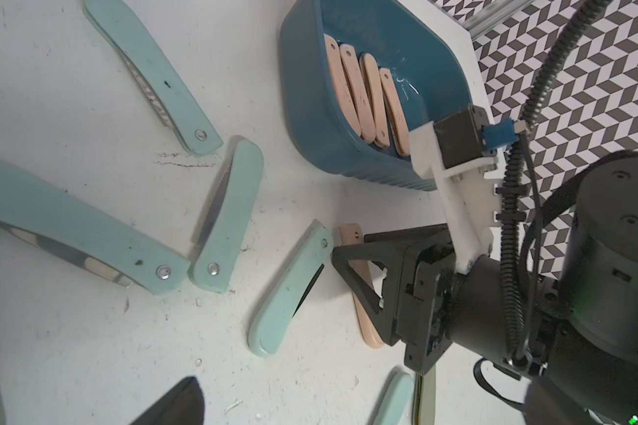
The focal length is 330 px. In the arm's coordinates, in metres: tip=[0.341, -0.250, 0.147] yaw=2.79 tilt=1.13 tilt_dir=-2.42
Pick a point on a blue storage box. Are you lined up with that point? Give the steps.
Blue storage box: at (346, 8)
Where the gripper would land, going straight down: (181, 377)
Offset right in the picture ≈ 0.068 m
Offset up in the picture ≈ 0.288 m
Picture right, in the arm's axes = (cos(yaw), sin(yaw)) = (cos(2.79), sin(2.79)) = (-0.939, 0.344)
Picture up, in the arm's axes = (-sin(yaw), cos(yaw)) = (-0.344, -0.939)
Move = offset right * picture right + offset up * picture up = 0.068 * (-0.939, 0.344) + 0.288 * (-0.344, -0.939) = (-0.163, -0.247) m
Goal = tip + move = (0.341, -0.250) + (-0.163, -0.247) = (0.178, -0.497) m
Distance to move = sqrt((-0.163)^2 + (-0.247)^2) = 0.296 m
Lined up (within 0.02 m)? 0.296 >= 0.02, so no
